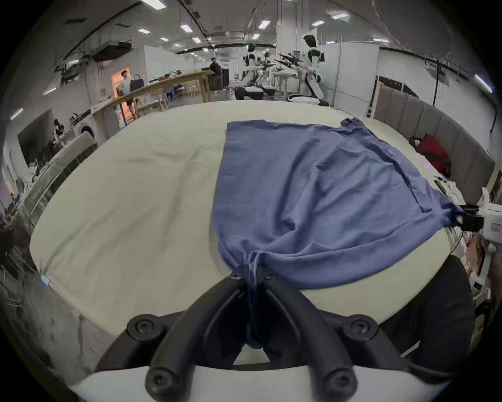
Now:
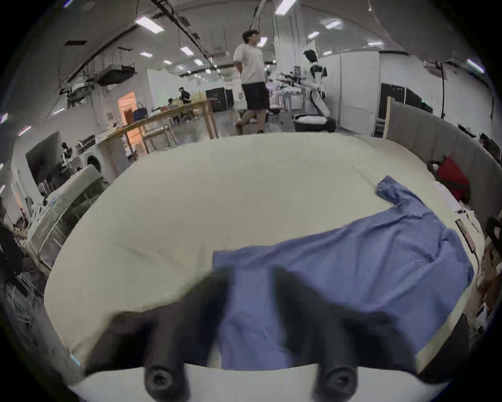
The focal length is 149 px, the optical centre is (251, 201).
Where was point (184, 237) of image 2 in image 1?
[182, 146]
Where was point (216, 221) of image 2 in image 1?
[209, 137]
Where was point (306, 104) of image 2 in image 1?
[301, 88]
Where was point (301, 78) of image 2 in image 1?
[298, 60]
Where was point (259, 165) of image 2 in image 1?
[249, 114]
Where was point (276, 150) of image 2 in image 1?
[264, 108]
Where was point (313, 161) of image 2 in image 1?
[296, 116]
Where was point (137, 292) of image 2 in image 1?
[133, 182]
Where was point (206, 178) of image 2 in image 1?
[203, 120]
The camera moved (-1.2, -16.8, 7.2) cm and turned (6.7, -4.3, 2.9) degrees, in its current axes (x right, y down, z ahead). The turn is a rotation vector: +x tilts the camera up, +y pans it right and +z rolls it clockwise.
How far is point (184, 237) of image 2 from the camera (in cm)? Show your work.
Same point in image 1: (182, 146)
Lens distortion: too large to triangulate
Estimated depth ≈ 29.3 cm
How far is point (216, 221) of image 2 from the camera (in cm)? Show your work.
Same point in image 1: (209, 137)
Lens distortion: too large to triangulate
Estimated depth ≈ 32.4 cm
